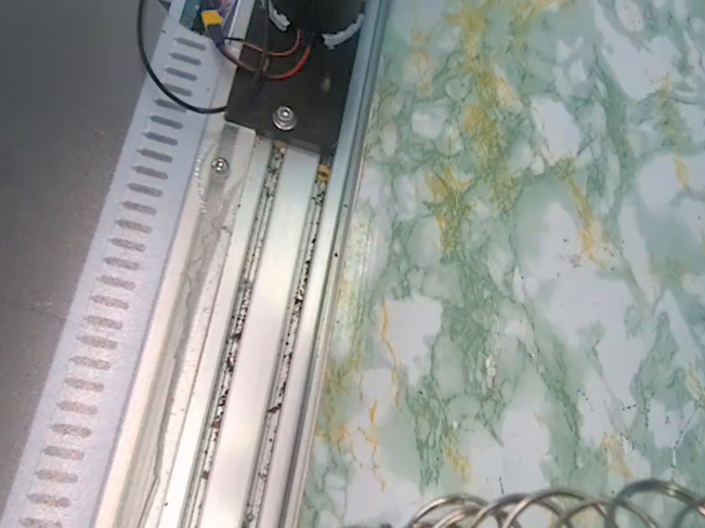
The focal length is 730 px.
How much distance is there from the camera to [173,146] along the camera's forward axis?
0.462 meters

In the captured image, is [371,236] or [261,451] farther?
[371,236]

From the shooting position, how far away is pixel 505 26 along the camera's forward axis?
0.549 meters

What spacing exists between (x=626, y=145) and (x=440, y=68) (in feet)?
0.499

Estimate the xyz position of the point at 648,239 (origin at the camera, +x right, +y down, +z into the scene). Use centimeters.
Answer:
(22.0, -1.6, 50.8)

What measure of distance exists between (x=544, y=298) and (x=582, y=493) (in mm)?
122

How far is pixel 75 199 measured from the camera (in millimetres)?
439

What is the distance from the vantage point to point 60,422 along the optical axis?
0.397 meters

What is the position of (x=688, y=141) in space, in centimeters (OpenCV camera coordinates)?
(26.9, -9.1, 54.7)

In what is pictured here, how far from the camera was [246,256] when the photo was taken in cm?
44.7

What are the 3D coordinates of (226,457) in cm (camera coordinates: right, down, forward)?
(-6.3, 9.9, 40.5)

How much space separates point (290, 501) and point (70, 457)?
0.112 m

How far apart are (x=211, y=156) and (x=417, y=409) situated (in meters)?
0.191

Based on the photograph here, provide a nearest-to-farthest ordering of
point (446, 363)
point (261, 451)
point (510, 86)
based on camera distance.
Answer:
point (261, 451) < point (446, 363) < point (510, 86)

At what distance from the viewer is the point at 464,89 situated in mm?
520

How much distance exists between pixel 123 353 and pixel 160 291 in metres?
0.037

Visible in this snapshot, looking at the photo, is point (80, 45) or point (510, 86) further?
point (510, 86)

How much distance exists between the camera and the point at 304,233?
1.507 ft

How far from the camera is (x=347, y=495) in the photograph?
1.340 feet

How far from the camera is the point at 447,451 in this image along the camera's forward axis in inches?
16.82

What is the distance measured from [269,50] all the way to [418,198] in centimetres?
13.0

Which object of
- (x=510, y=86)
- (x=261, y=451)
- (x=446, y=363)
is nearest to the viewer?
(x=261, y=451)

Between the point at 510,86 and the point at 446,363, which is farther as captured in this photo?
the point at 510,86
